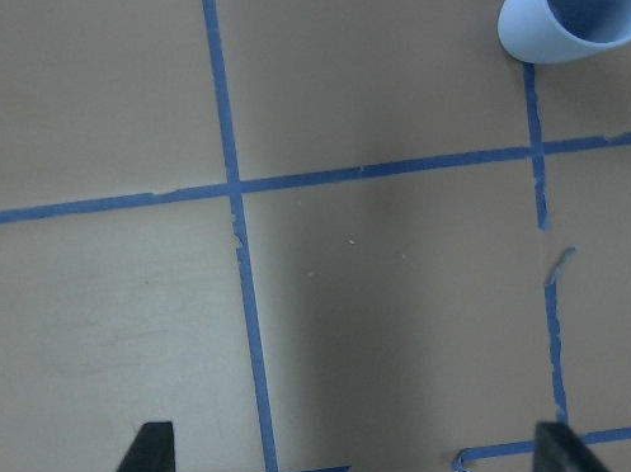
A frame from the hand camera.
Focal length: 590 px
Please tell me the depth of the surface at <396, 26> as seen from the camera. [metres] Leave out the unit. 0.453
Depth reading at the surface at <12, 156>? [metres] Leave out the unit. 0.450
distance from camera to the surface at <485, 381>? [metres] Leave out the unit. 0.483
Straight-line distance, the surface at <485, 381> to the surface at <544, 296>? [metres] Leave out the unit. 0.083
